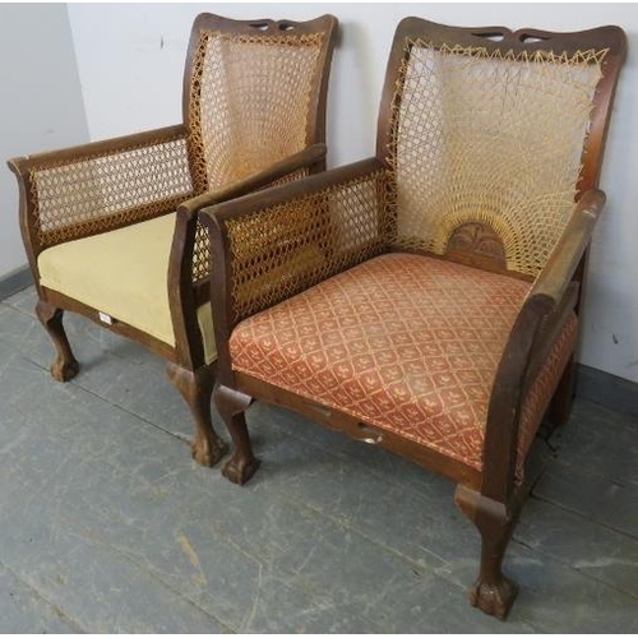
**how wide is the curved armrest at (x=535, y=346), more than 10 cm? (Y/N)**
N

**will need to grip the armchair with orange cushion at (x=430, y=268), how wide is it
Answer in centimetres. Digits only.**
68.6

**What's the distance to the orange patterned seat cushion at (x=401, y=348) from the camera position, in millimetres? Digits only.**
1728

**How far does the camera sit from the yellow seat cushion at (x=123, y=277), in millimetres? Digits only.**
2048

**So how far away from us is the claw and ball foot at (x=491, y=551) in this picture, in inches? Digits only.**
67.2

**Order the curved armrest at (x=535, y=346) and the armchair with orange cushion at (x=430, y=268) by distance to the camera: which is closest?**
curved armrest

